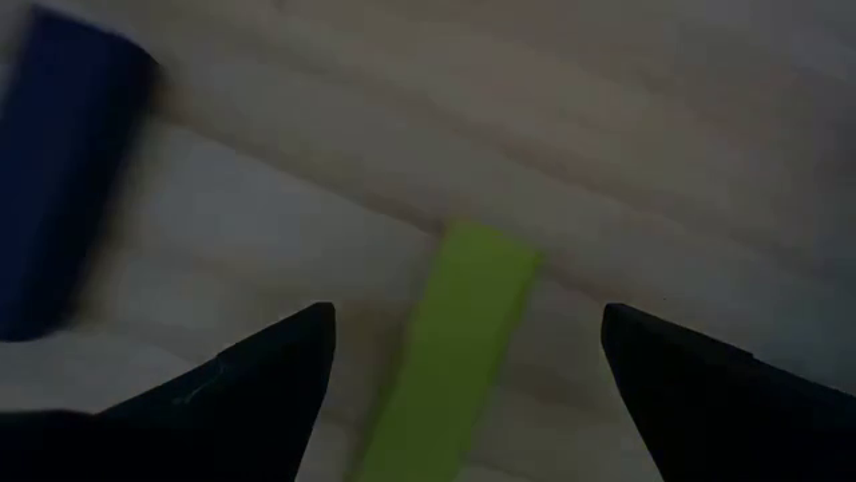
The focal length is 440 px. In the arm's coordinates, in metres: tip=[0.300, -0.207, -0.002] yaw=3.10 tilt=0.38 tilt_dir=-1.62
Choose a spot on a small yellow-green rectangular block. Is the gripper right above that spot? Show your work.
Small yellow-green rectangular block: at (454, 340)
Going straight down, the gripper lands at: (471, 314)
Error right in the image ≈ -0.004 m
Error up in the image ≈ -0.006 m
Image right, in the arm's axes = (cos(yaw), sin(yaw)) = (cos(3.10), sin(3.10)) = (-0.999, 0.042)
Image up, in the arm's axes = (-sin(yaw), cos(yaw)) = (-0.042, -0.999)
Move = error right × image right + error up × image up = -0.004 × (-0.999, 0.042) + (-0.006) × (-0.042, -0.999) = (0.004, 0.006) m
New position = tip + move = (0.300, -0.207) + (0.004, 0.006) = (0.304, -0.201) m
Length of the move = √(0.004² + 0.006²) = 0.007 m
Lined up (within 0.02 m)? 0.007 < 0.02, so yes
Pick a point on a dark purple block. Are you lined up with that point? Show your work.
Dark purple block: at (54, 176)
Going straight down, the gripper lands at: (471, 314)
Error right in the image ≈ -0.097 m
Error up in the image ≈ 0.034 m
Image right, in the arm's axes = (cos(yaw), sin(yaw)) = (cos(3.10), sin(3.10)) = (-0.999, 0.042)
Image up, in the arm's axes = (-sin(yaw), cos(yaw)) = (-0.042, -0.999)
Move = error right × image right + error up × image up = -0.097 × (-0.999, 0.042) + 0.034 × (-0.042, -0.999) = (0.095, -0.038) m
New position = tip + move = (0.300, -0.207) + (0.095, -0.038) = (0.395, -0.245) m
Length of the move = √(0.095² + (-0.038)²) = 0.102 m
Lined up (within 0.02 m)? 0.102 ≥ 0.02, so no
